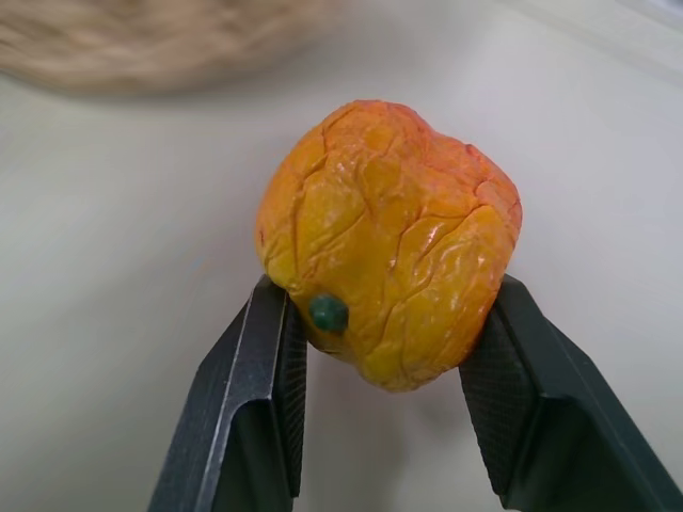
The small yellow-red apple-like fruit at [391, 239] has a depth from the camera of 7.0 centimetres.
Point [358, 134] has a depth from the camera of 7.6 centimetres.
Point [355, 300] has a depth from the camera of 7.0 centimetres.
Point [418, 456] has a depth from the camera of 8.6 centimetres.
